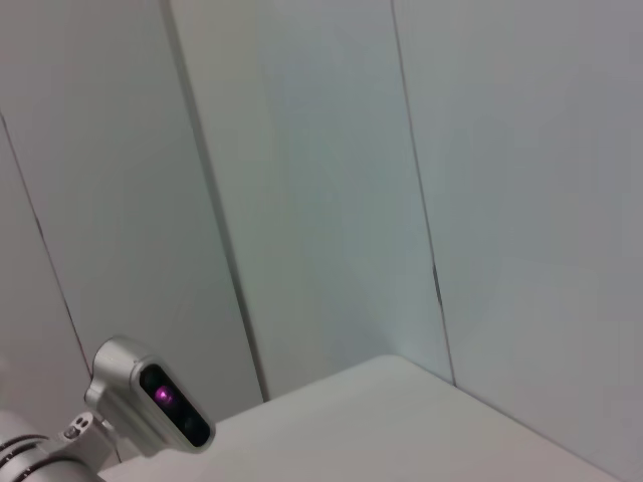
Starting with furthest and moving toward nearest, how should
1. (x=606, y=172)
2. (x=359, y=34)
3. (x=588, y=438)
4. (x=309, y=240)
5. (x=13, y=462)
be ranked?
(x=309, y=240)
(x=359, y=34)
(x=588, y=438)
(x=606, y=172)
(x=13, y=462)

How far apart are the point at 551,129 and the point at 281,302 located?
0.822 metres

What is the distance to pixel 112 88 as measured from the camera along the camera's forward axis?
1326 millimetres

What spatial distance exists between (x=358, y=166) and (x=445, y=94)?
0.683 feet

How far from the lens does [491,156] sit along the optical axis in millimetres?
537

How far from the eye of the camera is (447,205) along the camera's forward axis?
2.024ft

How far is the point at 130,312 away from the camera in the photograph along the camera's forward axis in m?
1.450

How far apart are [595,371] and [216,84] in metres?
0.881

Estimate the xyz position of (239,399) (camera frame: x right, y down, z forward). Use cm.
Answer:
(-22.8, 40.2, 157.1)

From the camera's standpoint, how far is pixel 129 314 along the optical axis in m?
1.451

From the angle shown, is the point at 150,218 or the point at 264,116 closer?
the point at 264,116

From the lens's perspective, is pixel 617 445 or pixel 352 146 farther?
pixel 352 146

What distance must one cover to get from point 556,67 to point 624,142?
7.5 cm

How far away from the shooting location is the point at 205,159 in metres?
1.401

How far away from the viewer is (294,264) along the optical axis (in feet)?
3.553

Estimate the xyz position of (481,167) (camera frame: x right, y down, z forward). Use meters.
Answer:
(0.139, -0.069, 0.553)

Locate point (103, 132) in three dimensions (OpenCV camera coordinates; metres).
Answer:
(-0.491, -0.243, 1.343)

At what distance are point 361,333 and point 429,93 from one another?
1.425 feet

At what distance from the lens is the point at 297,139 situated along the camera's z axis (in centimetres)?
89.5

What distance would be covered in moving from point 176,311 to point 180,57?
59.1cm

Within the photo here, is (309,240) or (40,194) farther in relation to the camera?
(40,194)

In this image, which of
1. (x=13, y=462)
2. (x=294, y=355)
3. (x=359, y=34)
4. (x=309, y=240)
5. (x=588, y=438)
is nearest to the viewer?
(x=13, y=462)

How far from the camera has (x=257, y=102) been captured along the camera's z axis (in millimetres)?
993
